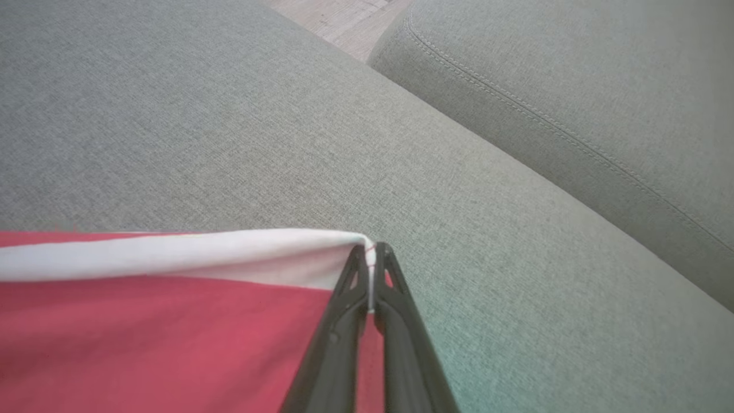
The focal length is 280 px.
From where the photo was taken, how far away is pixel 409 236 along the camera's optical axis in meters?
0.16

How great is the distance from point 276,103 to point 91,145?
0.11m

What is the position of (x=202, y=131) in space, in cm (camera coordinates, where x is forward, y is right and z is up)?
(16.8, -10.0, 6.0)

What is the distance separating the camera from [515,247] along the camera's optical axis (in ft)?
0.56

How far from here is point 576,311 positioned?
0.523 ft

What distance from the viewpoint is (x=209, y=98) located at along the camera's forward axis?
18.1 cm

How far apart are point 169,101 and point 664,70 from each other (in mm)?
519

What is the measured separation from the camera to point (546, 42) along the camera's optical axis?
1.032ft

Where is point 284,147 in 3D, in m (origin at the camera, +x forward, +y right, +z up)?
(0.173, -0.051, 0.051)

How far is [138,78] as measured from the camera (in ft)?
0.59

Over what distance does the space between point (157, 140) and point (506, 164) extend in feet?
0.75

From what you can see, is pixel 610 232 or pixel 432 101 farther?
pixel 432 101

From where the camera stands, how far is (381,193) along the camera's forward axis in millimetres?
170

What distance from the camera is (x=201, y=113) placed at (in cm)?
17.5

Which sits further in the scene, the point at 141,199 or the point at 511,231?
the point at 511,231

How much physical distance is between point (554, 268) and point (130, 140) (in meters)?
0.26

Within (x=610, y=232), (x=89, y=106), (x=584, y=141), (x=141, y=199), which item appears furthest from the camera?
(x=584, y=141)

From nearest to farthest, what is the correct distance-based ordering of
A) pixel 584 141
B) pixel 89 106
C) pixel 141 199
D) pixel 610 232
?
pixel 141 199 < pixel 89 106 < pixel 610 232 < pixel 584 141

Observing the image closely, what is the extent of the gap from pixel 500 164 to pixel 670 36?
1.393 feet

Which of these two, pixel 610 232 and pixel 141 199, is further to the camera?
pixel 610 232

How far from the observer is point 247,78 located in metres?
0.20

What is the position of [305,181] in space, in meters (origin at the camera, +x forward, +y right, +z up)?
(0.164, -0.036, 0.028)

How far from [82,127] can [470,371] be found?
0.25 m
